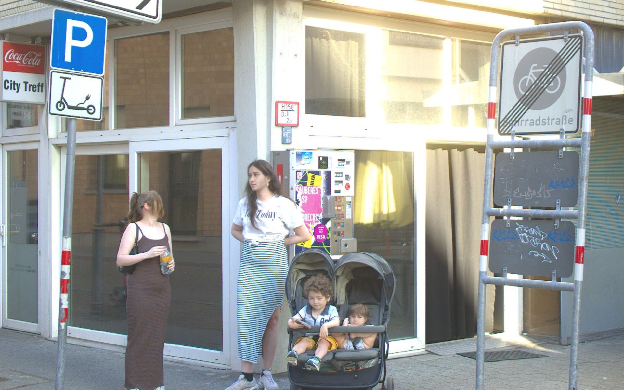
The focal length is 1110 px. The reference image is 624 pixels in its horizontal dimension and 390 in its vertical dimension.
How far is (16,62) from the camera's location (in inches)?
435

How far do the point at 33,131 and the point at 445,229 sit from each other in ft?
17.6

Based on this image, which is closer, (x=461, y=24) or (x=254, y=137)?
(x=254, y=137)

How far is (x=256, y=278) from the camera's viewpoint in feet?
27.5

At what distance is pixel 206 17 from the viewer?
9.65 metres

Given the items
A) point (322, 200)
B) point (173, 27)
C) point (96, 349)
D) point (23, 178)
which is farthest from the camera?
point (23, 178)

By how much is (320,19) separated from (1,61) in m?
4.51

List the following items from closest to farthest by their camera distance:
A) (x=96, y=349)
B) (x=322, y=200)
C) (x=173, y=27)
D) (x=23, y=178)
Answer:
1. (x=322, y=200)
2. (x=173, y=27)
3. (x=96, y=349)
4. (x=23, y=178)

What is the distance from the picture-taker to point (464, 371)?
32.1 feet

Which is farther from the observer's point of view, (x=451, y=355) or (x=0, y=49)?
(x=0, y=49)

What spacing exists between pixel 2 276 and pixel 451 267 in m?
4.99

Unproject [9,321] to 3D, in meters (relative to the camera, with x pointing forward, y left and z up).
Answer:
(12.12, 3.26, -1.41)

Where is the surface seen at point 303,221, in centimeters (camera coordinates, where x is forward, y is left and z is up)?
(839, 5, -22)

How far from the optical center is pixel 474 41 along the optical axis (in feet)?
35.4

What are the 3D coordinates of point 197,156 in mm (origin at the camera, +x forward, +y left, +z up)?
(9712, 979, 301)

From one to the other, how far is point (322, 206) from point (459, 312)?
8.29ft

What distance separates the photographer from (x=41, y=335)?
11.6 m

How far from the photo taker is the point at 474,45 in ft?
35.5

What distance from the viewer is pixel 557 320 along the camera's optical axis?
36.5ft

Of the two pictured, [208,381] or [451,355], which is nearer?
[208,381]

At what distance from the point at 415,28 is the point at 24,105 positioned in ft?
13.1

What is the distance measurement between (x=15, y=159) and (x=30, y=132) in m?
0.46

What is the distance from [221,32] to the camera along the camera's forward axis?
9641mm
